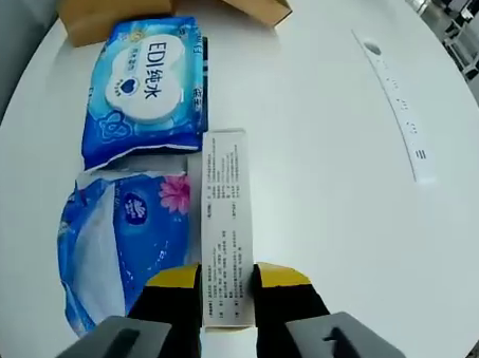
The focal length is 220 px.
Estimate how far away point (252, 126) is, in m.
0.216
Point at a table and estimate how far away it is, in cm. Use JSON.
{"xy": [333, 234], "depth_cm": 18.6}
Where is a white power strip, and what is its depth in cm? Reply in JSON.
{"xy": [397, 107], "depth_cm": 25.6}
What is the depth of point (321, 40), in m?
0.285
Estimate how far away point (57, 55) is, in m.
0.235
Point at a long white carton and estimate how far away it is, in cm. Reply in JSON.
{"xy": [225, 203], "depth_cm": 13.1}
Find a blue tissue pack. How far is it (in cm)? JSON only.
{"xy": [115, 234], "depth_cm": 11.6}
